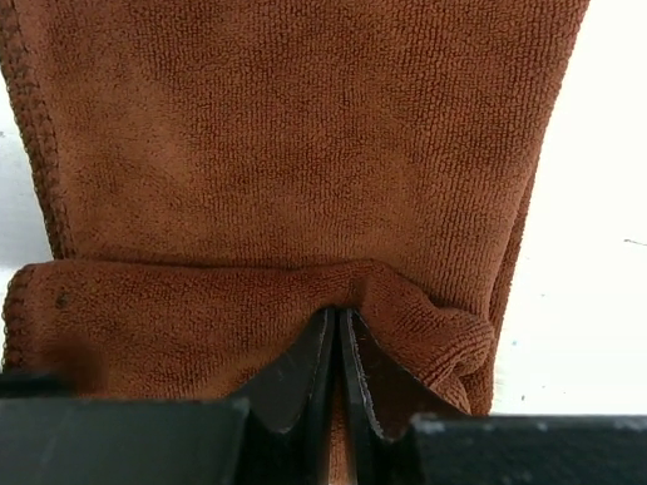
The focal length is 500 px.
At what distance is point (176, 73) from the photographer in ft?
0.420

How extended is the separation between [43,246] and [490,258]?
0.149m

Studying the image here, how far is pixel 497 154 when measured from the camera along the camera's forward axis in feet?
0.402

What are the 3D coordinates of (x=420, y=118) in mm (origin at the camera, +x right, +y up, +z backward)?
(24, 31, -123)

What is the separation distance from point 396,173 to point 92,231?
0.304 ft

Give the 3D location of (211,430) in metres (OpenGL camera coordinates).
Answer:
(-0.007, -0.013, -0.033)

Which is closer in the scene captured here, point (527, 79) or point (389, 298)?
point (527, 79)

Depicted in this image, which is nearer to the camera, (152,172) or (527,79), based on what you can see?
(527,79)

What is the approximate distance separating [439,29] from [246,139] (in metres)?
0.055

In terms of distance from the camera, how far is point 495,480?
30 millimetres

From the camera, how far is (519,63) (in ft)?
0.377

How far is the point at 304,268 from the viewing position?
145mm

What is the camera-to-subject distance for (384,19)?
11.8 cm

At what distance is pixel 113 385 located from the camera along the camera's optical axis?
0.474 feet

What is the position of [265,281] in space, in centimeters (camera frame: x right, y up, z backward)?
(-1.7, -1.1, -14.3)

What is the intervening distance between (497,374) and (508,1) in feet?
0.389

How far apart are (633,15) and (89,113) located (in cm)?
14.5

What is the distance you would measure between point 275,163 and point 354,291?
0.042 metres

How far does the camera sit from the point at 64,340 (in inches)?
5.70

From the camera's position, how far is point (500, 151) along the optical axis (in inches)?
4.81
